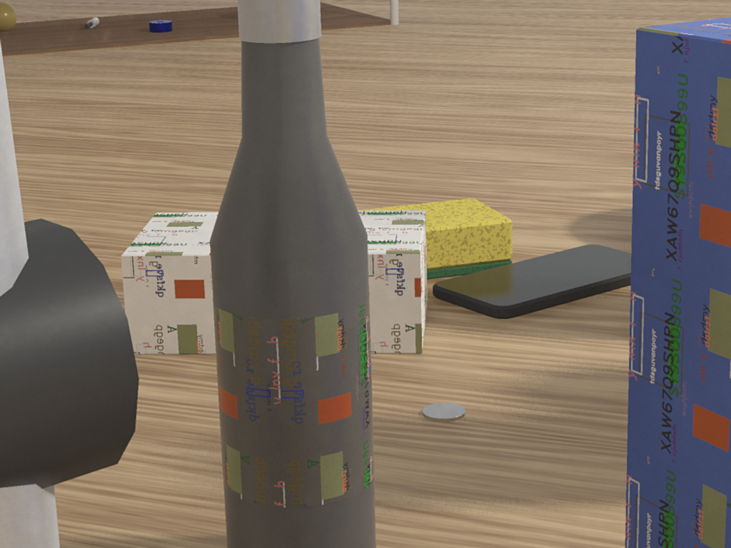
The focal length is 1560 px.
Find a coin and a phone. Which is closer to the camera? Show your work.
Coin: at (444, 412), depth ≈ 78.5 cm
Phone: at (539, 282), depth ≈ 97.7 cm
Compare the depths: 78.5 < 97.7
Closer to the camera: coin
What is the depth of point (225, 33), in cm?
220.4
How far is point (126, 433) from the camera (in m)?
0.433
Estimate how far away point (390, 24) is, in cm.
228.6
